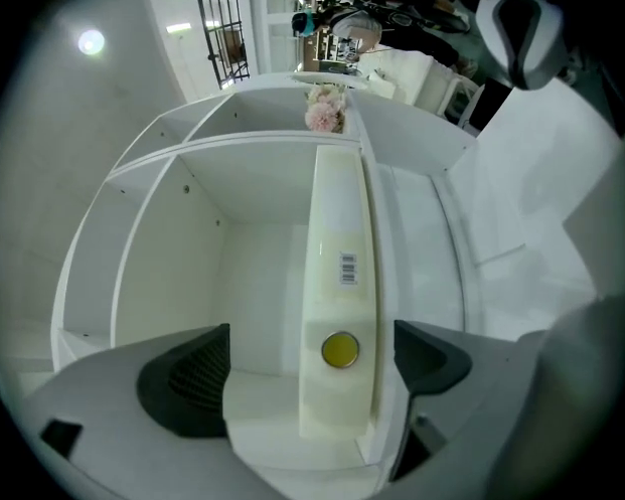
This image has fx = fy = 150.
Checking: how far is the box seen at column 339, row 293 from the point at column 287, row 200? Tell me briefly. Roughly 259 mm in a straight line.
farther from camera: the point at column 265, row 115 or the point at column 369, row 345? Tell me briefly. That's the point at column 265, row 115.
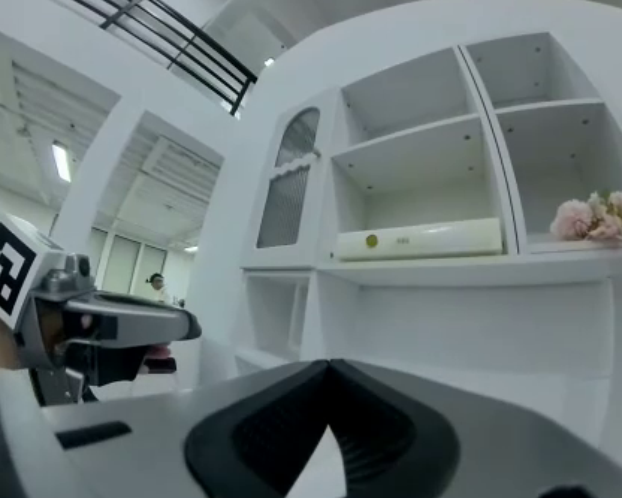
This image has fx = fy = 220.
Checking: how far is the box seen at column 420, row 240 from the point at column 310, row 74? Tell me briefly. Roughly 1651 mm in a straight line.
farther from camera: the box seen at column 420, row 240 or the point at column 219, row 277? Tell me briefly. That's the point at column 219, row 277.
